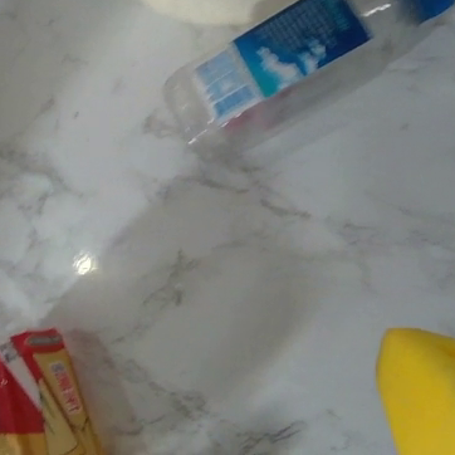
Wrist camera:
Gripper frame: the bottle seen at (x=316, y=50)'s up/down offset from the tool axis? (Unit: centimeters) Tell me briefly.
=> 1.8 centimeters up relative to the gripper axis.
The bottle seen at (x=316, y=50) is to the right of the end effector, true? True or false?
=> True.
remaining fingertip advance to the bottle seen at (x=316, y=50)? (Unit: centimeters) Tell me briefly.
=> 18.4 centimeters.
